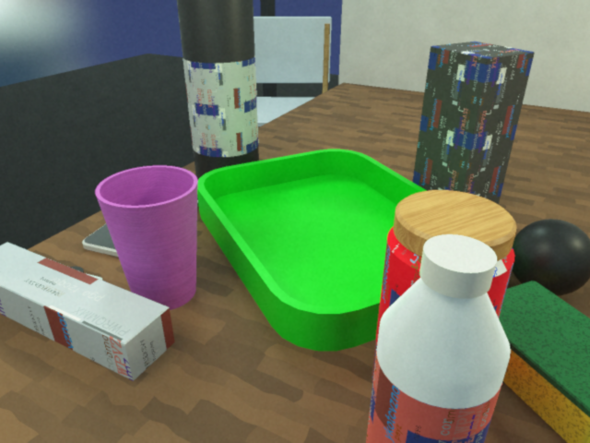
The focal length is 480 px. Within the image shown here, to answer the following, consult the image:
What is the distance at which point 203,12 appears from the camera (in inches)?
20.54

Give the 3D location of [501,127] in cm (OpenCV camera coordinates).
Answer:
(21.0, -9.5, 48.6)

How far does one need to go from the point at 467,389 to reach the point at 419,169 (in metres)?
0.377

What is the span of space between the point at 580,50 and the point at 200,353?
0.895 metres

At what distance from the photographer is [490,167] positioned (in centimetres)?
50.6

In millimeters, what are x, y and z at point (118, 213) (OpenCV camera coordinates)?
(-129, -6, 347)

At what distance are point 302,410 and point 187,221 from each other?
0.537 feet

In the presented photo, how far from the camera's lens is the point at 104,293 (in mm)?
366

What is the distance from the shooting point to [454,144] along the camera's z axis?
495 millimetres

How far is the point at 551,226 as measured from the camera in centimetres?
39.9

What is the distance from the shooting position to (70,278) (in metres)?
0.384

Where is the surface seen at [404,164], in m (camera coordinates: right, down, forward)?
(0.157, -0.082, 0.686)

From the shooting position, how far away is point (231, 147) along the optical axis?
1.967 ft

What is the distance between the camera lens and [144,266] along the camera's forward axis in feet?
1.226

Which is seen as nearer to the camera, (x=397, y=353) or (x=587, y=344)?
(x=397, y=353)

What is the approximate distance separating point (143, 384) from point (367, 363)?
0.531 feet

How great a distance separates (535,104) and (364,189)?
0.558m

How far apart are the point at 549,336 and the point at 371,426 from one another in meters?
0.156

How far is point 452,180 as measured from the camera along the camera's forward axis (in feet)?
1.672
